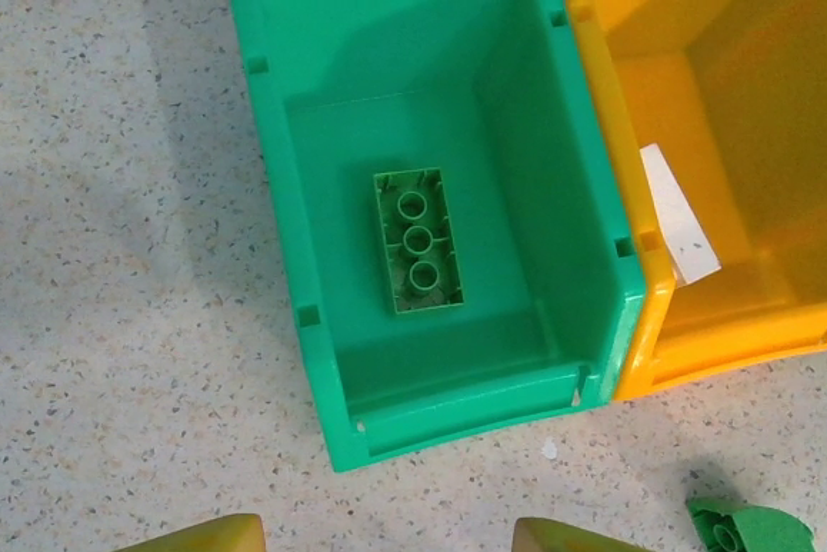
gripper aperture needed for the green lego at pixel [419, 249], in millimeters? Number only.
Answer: 31
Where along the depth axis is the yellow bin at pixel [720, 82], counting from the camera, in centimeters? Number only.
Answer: 27.8
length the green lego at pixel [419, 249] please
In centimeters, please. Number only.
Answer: 6.1
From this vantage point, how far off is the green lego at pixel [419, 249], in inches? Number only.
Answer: 9.9
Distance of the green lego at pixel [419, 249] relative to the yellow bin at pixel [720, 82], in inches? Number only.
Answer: 7.1
